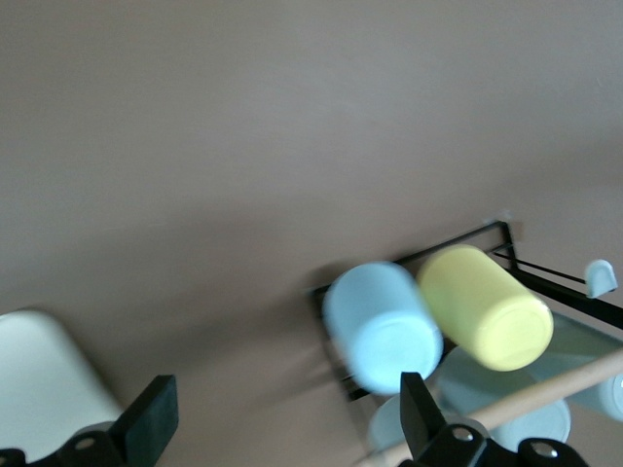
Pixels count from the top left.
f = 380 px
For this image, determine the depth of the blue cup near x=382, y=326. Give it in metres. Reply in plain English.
That's 0.261 metres.
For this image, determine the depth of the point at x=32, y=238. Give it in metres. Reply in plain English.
Around 0.341 metres.
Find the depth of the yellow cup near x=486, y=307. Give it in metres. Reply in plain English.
Estimated at 0.256 metres.
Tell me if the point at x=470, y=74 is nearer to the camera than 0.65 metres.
Yes
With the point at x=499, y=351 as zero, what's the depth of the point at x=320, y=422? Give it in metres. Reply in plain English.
Around 0.165 metres, I think.
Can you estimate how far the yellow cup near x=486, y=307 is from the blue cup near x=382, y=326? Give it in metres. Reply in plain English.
The distance is about 0.072 metres.
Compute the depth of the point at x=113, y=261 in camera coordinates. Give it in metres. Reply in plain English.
About 0.356 metres.
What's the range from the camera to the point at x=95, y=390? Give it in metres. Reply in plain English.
Depth: 0.371 metres.
